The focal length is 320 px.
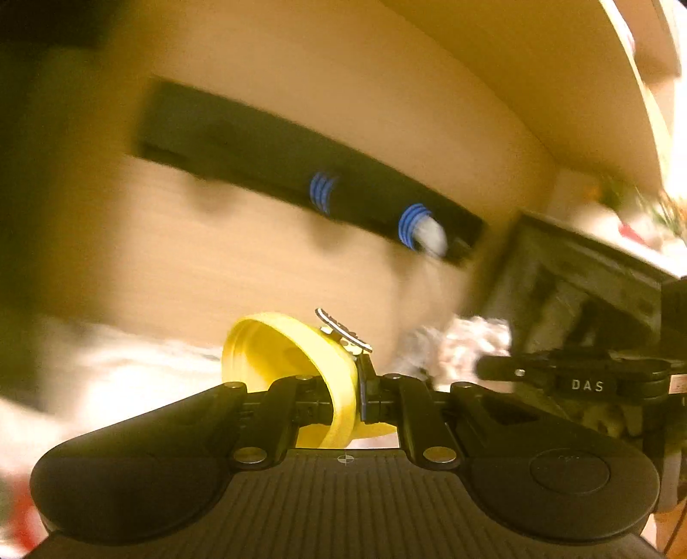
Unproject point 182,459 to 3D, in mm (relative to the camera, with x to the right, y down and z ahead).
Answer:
(-34, 36, 55)

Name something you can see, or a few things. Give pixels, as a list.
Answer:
- yellow lid [296, 365]

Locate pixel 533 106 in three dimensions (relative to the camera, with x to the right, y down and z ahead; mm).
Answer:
(275, -262, 350)

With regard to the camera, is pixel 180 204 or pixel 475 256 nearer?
pixel 180 204

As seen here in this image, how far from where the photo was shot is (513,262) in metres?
0.440

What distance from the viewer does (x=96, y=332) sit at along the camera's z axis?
0.883ft

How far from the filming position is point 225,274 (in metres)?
0.337

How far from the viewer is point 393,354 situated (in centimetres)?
50.8

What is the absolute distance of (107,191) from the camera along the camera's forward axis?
0.240 metres

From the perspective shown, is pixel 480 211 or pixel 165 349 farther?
pixel 480 211

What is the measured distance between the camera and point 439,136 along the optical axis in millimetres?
367

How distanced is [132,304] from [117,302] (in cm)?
1.9

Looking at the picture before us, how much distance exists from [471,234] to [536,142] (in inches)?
9.07

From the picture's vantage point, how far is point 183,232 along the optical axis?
29.8 cm

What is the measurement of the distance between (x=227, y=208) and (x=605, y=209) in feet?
1.903

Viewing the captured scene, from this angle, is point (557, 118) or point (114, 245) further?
point (557, 118)

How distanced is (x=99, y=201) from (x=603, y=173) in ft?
2.444

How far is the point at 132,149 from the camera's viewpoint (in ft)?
0.774
